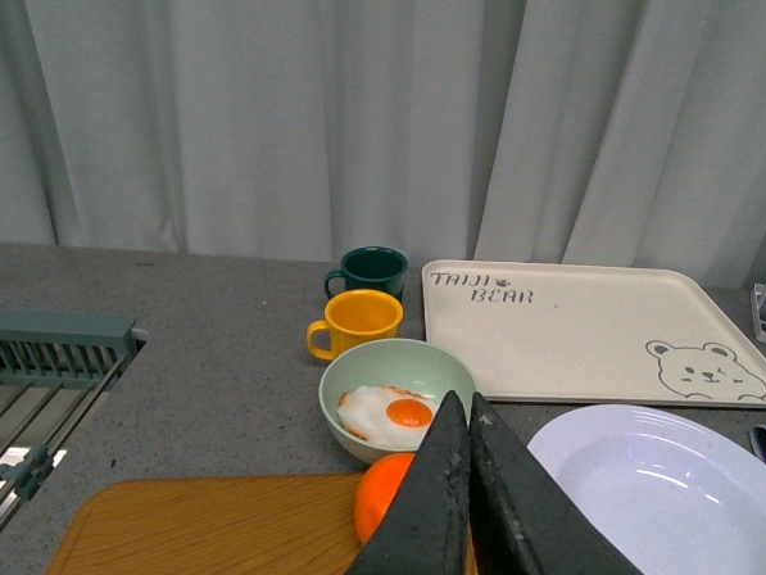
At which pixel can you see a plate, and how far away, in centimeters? (719, 515), 40 centimetres
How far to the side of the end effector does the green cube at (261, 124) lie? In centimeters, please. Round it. Not in frame
